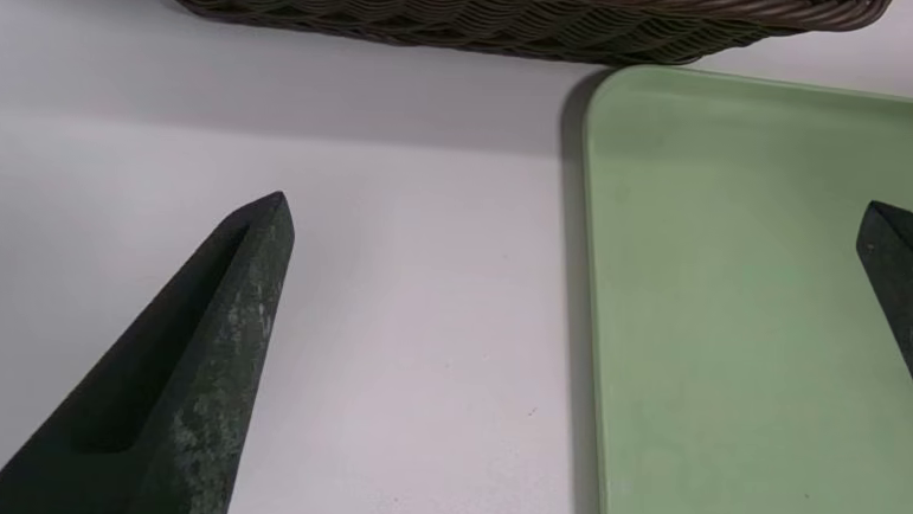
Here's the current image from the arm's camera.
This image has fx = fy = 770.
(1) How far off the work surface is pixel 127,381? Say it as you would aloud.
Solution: Nineteen centimetres.
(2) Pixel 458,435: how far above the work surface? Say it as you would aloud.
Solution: Zero centimetres.
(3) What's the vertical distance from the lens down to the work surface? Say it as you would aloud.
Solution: Twenty-eight centimetres.
